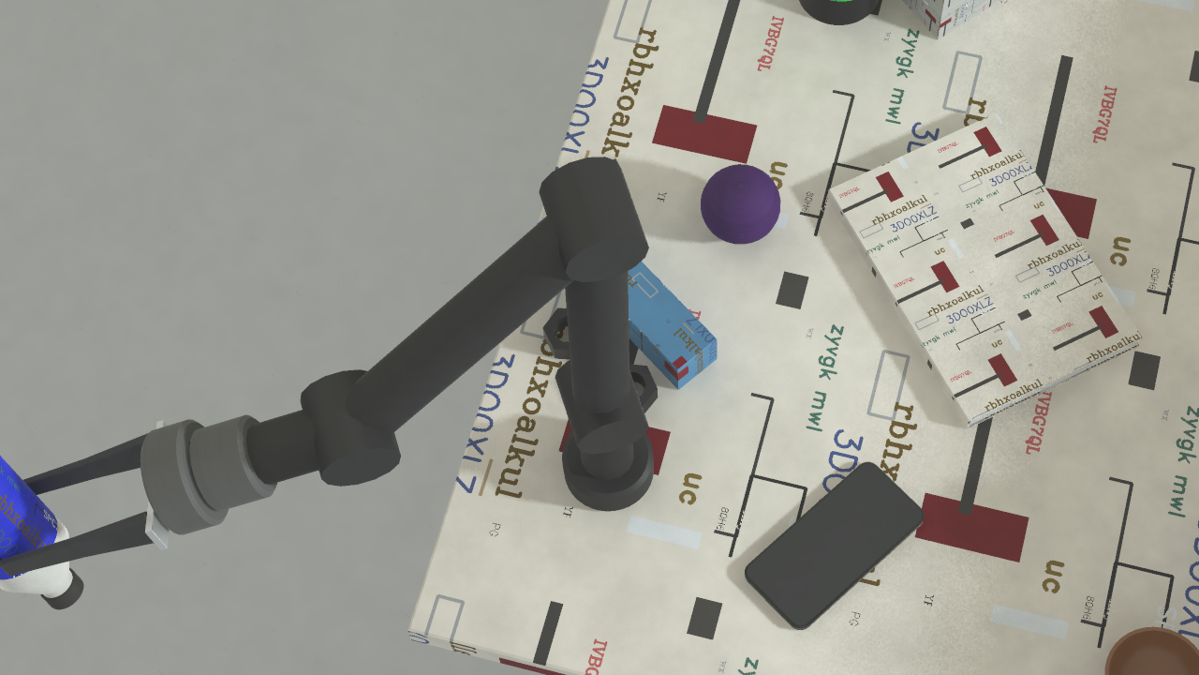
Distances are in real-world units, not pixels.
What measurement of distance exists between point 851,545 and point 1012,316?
245 millimetres

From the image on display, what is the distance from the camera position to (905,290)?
2.002 m

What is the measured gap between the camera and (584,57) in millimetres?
2878

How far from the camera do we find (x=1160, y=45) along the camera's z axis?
83.09 inches

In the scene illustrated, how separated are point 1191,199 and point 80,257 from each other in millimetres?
1358

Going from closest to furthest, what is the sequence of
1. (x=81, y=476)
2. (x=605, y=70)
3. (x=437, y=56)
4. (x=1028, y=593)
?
(x=81, y=476), (x=1028, y=593), (x=605, y=70), (x=437, y=56)

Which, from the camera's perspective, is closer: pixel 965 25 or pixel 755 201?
pixel 755 201

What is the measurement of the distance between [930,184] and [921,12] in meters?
0.177

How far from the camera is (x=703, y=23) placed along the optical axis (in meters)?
2.140

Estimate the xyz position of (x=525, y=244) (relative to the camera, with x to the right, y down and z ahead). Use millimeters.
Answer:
(-49, -62, 1558)

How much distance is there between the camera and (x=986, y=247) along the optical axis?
2.015 m

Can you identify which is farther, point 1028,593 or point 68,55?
point 68,55

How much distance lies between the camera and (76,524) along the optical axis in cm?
265.3

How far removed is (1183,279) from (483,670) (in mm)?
929

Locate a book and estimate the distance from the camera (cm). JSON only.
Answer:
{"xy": [983, 270], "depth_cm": 200.7}

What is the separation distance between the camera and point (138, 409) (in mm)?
2709

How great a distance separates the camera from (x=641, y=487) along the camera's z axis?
1.926 m

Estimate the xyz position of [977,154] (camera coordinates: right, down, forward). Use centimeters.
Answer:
(33.0, -16.0, 205.3)
